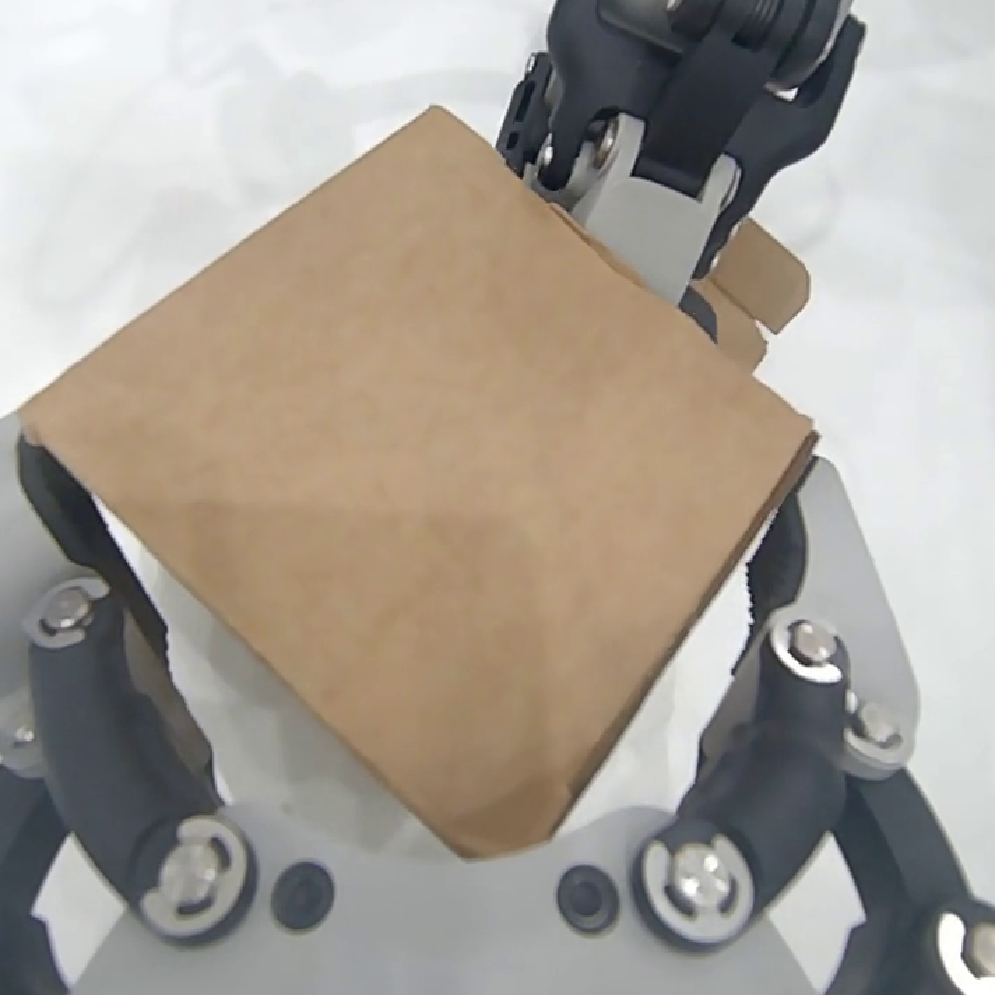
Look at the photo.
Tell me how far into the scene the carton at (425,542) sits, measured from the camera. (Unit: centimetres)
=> 8.4 cm
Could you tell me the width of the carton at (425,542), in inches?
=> 3.2 in
